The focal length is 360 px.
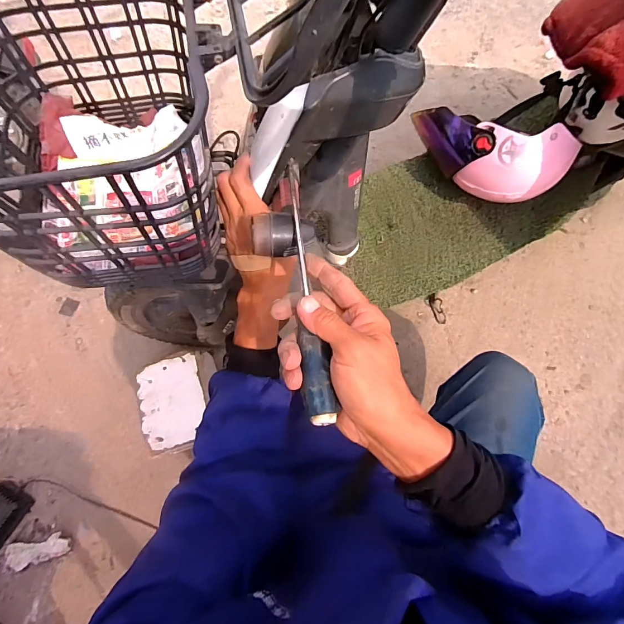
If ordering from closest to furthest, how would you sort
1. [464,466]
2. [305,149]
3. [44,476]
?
[464,466] < [305,149] < [44,476]

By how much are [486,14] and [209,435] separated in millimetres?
1806

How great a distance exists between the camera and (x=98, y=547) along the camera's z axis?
821mm

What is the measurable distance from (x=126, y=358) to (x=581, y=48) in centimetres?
108.9

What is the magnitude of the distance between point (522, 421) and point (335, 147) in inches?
20.88

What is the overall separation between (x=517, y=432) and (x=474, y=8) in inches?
63.97

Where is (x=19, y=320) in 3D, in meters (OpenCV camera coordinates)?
(-0.811, 0.022, 0.994)

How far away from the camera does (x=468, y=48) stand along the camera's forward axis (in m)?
1.320

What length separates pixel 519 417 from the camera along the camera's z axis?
61.3cm

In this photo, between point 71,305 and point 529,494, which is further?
point 71,305

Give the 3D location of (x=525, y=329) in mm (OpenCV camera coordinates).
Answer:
(581, 47, 994)

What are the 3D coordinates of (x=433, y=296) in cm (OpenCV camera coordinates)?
(33.6, -4.3, 100.2)

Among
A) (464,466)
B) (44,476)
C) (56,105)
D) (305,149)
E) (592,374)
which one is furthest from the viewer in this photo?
(592,374)

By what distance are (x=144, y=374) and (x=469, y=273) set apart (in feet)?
2.453

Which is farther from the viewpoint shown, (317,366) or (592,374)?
(592,374)

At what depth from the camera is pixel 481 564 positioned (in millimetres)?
274

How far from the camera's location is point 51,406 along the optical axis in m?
0.914

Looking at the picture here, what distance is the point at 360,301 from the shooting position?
309 mm

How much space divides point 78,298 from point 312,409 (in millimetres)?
997

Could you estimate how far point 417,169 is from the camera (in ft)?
2.732

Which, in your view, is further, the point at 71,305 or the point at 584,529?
the point at 71,305

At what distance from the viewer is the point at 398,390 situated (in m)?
0.271

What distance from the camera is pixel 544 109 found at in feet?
2.637
